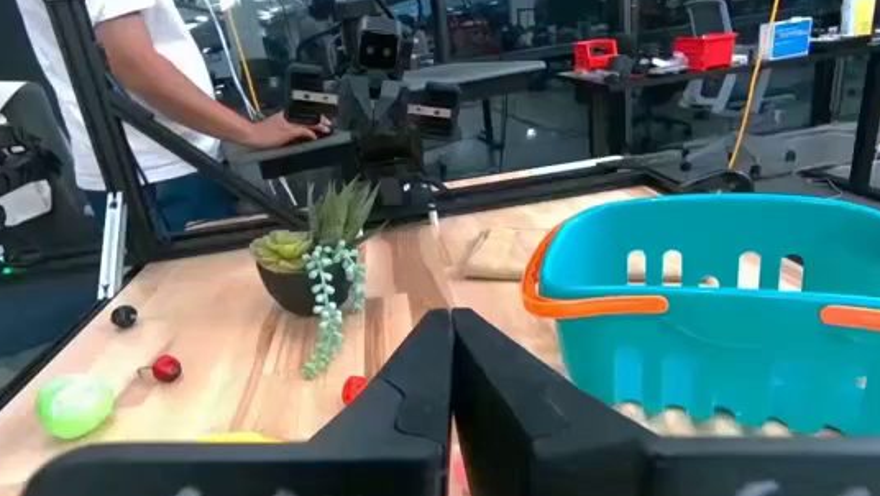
fingertip centering move for the light-green fruit located at (74, 396): left: 10.0 inches; down: 7.4 inches
the light-green fruit located at (74, 396) approach depth from the jaw tips: 8.9 inches
